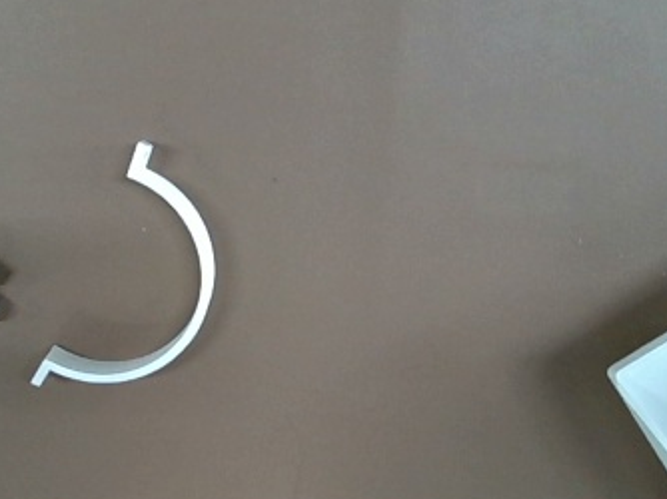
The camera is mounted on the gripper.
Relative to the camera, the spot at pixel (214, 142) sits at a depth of 0.539 meters.
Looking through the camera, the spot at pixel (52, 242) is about 0.544 meters away.
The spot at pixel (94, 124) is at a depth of 0.530 meters.
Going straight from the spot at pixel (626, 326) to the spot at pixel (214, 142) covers 0.321 meters.
